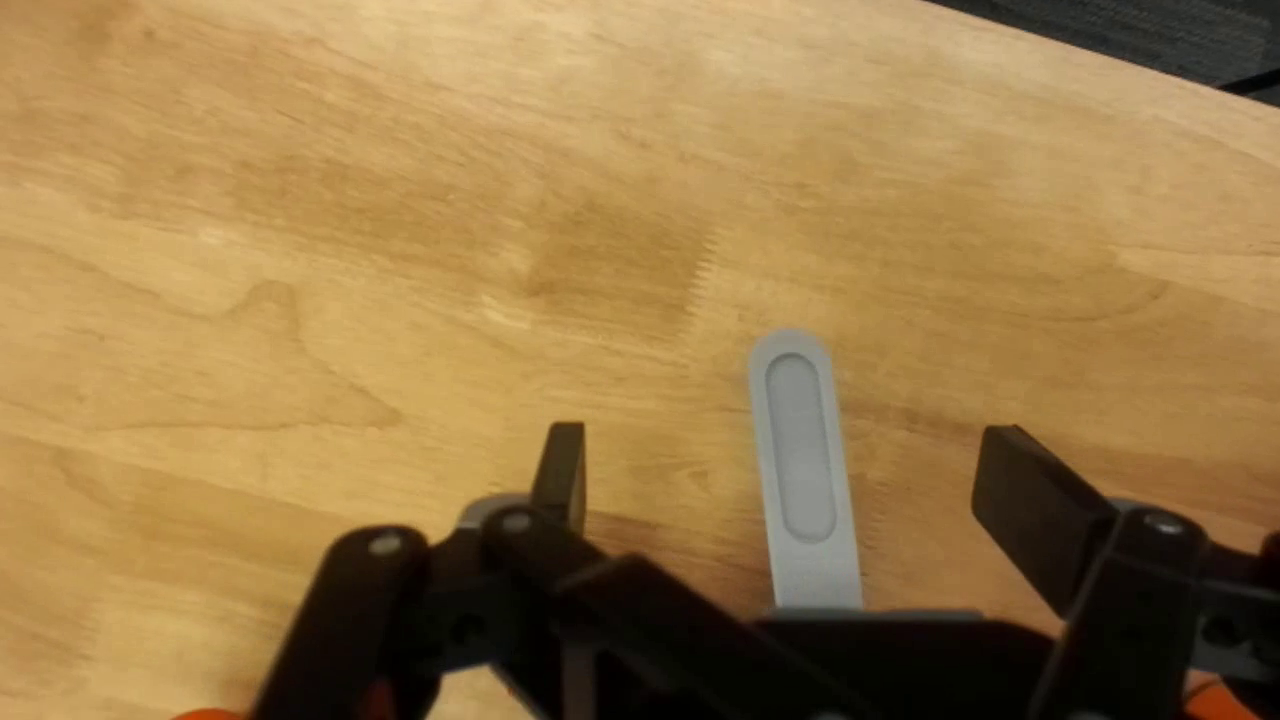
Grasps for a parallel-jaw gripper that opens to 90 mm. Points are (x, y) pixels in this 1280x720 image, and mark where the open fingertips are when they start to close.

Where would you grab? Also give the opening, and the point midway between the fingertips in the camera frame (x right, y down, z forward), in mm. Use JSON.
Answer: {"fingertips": [[693, 456], [853, 438]], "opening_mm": 41, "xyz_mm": [33, 21, 184]}

